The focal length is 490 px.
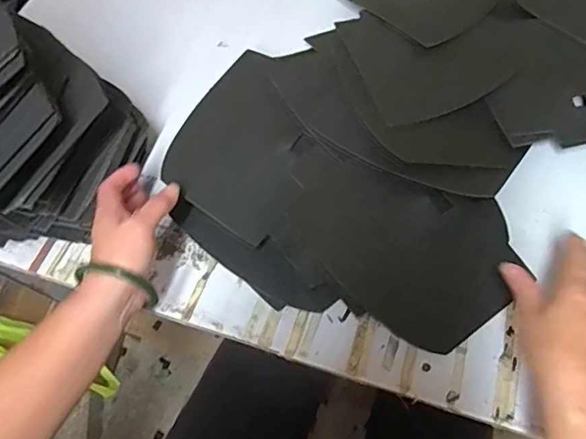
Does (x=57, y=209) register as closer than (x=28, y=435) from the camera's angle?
No

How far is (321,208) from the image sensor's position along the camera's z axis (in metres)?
0.500

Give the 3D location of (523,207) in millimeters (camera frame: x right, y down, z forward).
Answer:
(261, -15, 531)

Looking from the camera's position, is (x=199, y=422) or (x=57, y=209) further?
(x=199, y=422)

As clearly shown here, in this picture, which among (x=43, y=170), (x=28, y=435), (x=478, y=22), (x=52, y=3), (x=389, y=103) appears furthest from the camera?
(x=52, y=3)

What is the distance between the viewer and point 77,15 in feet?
2.401

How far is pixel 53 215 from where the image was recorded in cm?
49.5

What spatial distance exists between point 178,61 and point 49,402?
18.08 inches

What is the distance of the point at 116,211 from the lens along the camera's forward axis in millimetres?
459

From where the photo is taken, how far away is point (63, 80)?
471 mm

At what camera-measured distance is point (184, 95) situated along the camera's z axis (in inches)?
26.06

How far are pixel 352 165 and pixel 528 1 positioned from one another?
0.363 metres

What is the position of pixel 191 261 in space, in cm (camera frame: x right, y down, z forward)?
(-10.9, 4.3, 55.8)

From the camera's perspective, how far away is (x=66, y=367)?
41.6 centimetres

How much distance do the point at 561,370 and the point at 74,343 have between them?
0.375 m

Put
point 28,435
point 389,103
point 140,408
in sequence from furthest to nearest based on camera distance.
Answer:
1. point 140,408
2. point 389,103
3. point 28,435

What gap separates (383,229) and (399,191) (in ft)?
0.143

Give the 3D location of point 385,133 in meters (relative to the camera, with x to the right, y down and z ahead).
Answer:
(0.103, -0.097, 0.525)

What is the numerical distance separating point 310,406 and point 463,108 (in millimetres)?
395

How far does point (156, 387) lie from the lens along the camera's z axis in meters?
1.245

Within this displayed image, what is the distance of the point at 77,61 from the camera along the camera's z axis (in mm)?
485

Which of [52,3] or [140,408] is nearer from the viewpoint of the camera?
[52,3]

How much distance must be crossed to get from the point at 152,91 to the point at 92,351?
371mm
